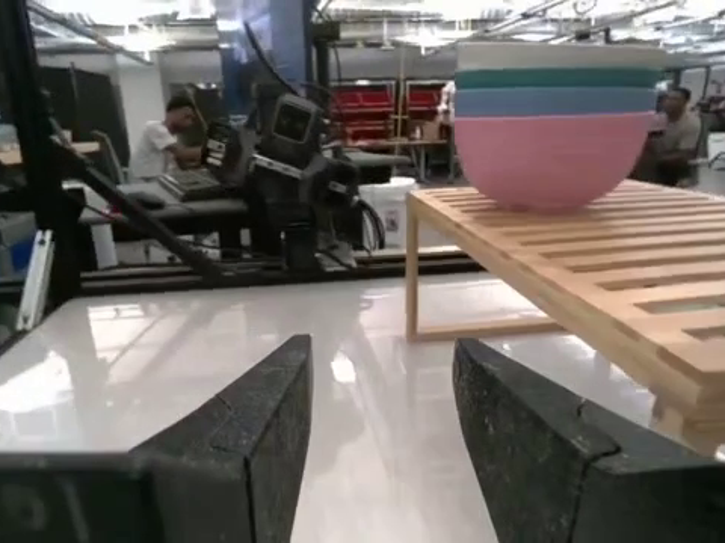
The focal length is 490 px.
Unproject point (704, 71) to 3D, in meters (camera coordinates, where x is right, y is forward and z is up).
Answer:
(3.226, 4.724, 1.893)

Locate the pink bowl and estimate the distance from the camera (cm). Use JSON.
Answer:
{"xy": [546, 157], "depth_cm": 35.3}

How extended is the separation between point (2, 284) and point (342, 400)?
593mm

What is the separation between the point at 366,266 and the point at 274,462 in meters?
0.77

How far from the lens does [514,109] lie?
34.7cm

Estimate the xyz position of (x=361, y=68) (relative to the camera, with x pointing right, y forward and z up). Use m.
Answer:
(-0.012, 4.449, 1.856)

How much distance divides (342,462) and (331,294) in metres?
0.39

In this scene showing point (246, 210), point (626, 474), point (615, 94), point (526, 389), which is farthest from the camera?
point (246, 210)

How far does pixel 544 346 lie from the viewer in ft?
1.87

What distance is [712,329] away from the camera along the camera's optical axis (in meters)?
0.18

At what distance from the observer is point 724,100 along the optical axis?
15.541ft

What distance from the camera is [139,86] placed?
4017 millimetres

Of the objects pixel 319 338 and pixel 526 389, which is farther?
pixel 319 338

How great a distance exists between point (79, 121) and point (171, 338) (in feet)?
11.23

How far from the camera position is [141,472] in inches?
1.33

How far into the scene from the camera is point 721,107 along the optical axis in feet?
15.59

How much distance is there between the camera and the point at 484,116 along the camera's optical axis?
14.30 inches

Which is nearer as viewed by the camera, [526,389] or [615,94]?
[526,389]
